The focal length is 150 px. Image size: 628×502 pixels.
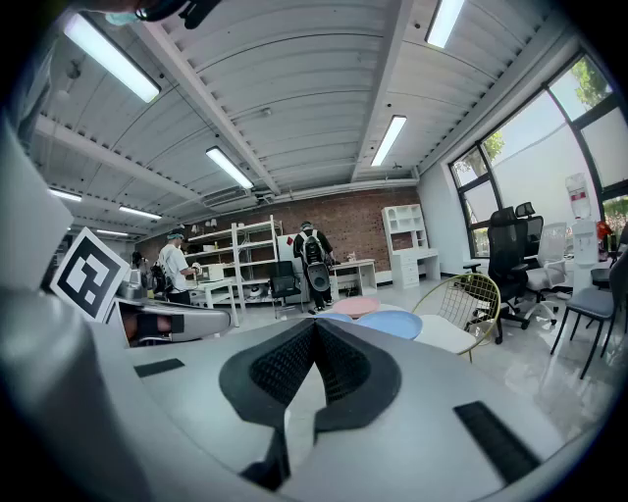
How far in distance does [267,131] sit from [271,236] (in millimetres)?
2410

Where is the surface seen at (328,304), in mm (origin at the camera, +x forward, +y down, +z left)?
(2667, 1094, -228)

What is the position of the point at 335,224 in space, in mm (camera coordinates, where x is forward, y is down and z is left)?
(3650, -546, -473)

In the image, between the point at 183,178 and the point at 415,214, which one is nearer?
the point at 183,178

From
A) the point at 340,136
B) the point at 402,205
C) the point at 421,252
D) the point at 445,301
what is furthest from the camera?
the point at 402,205

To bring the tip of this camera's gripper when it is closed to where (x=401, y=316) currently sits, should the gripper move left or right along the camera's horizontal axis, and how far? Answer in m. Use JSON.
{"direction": "right", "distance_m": 0.342}

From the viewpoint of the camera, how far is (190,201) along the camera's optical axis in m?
2.94

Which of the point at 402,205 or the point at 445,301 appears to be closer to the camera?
the point at 445,301

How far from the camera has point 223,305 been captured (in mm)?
3245

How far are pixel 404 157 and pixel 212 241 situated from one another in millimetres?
5376

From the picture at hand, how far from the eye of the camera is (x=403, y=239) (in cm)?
340.6

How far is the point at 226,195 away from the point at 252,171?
101.9 centimetres

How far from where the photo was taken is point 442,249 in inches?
113.63

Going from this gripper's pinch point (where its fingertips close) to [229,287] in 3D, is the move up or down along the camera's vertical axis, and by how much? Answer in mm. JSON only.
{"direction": "down", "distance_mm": 595}

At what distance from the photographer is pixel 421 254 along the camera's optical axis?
9.165 ft

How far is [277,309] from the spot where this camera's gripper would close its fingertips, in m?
3.06

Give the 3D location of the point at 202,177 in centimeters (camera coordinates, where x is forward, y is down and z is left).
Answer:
(247.6, -140.3, 233.5)

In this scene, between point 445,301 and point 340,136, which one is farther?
point 340,136

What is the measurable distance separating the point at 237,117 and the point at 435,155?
374.7cm

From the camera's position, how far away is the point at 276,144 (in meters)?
2.14

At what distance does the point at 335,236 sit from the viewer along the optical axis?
3622 millimetres

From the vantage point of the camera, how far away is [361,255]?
3.53 metres

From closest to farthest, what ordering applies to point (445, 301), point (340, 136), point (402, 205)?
1. point (445, 301)
2. point (340, 136)
3. point (402, 205)

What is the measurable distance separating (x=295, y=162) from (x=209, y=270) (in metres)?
2.46

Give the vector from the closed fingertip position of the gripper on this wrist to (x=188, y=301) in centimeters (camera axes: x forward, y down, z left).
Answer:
(132.4, 62.6, 154.4)

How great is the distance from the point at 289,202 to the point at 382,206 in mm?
2392

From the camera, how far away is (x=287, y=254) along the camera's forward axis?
3055 mm
